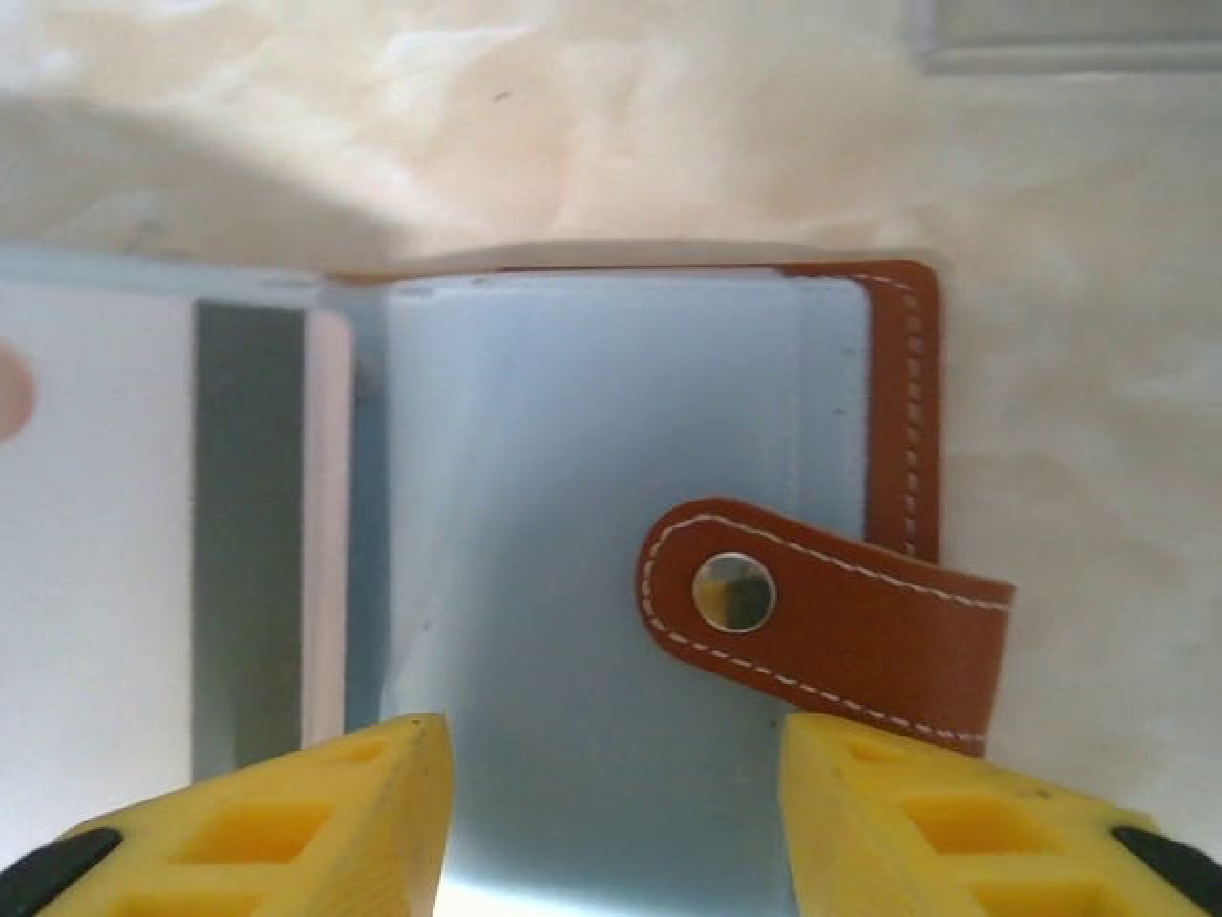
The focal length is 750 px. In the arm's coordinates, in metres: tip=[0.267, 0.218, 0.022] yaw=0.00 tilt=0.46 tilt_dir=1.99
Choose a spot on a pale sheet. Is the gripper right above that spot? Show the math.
Pale sheet: pixel (319, 134)
Going straight down, the gripper lands at: (624, 734)
Error right in the image ≈ -0.047 m
Error up in the image ≈ 0.084 m
Image right, in the arm's axes = (cos(yaw), sin(yaw)) = (cos(0.00), sin(0.00)) = (1.000, 0.000)
Image up, in the arm's axes = (-sin(yaw), cos(yaw)) = (0.000, 1.000)
Move = error right × image right + error up × image up = -0.047 × (1.000, 0.000) + 0.084 × (0.000, 1.000) = (-0.047, 0.084) m
New position = tip + move = (0.267, 0.218) + (-0.047, 0.084) = (0.220, 0.302) m
Length of the move = √((-0.047)² + 0.084²) = 0.096 m
Lined up (within 0.02 m)? 0.096 ≥ 0.02, so no
